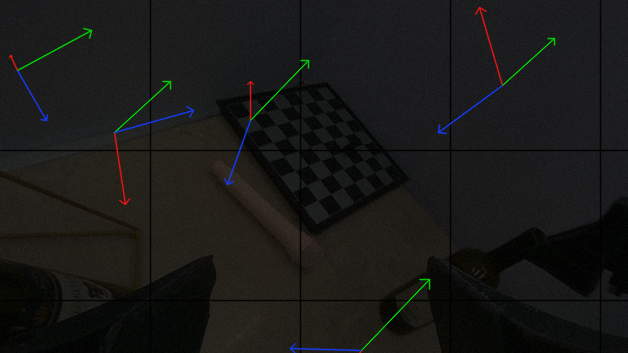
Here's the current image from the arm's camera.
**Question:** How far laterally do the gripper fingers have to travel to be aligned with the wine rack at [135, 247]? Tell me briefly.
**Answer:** 0.267 m to the left, roughly.

